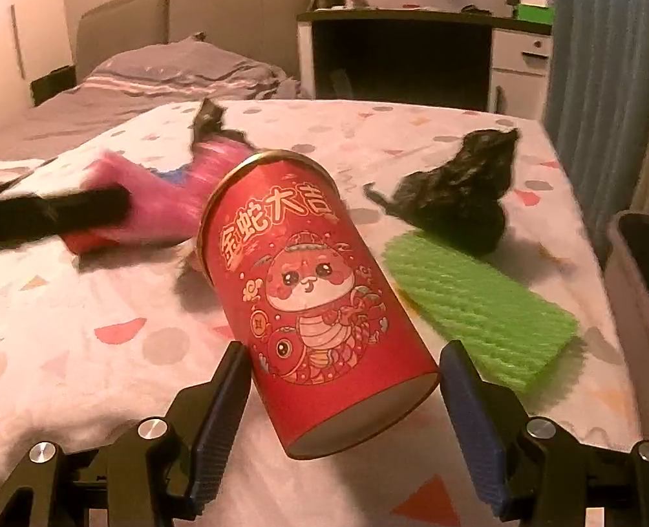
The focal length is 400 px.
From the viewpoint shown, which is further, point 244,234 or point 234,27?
point 234,27

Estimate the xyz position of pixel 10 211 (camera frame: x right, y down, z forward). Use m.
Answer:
(-0.113, -0.018, 0.110)

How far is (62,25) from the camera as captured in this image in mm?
2182

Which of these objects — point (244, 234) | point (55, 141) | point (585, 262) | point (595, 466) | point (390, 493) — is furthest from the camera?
point (55, 141)

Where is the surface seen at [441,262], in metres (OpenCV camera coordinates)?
(0.068, 0.000, 0.227)

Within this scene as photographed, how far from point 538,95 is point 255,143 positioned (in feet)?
3.653

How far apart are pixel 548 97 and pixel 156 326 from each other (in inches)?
51.41

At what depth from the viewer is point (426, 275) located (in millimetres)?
226

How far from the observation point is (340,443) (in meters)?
0.109

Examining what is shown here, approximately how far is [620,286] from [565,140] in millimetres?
869

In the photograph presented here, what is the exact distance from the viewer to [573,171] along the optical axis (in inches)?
30.68

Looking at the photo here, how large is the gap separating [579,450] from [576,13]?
1.088m

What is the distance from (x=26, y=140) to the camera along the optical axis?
127.9 cm

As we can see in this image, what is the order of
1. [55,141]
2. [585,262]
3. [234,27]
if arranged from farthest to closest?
[234,27], [55,141], [585,262]

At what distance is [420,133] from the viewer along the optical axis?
1.631 ft

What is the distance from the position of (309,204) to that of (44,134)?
171.0 centimetres

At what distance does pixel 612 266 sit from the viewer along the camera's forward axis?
226 mm

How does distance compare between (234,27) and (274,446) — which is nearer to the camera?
(274,446)

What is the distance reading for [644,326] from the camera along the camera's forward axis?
164mm

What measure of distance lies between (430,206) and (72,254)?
309 mm

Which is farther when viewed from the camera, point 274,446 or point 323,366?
point 274,446

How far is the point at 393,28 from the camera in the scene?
140.0 cm

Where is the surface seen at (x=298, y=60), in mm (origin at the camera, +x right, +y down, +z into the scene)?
(-123, -889, 1598)
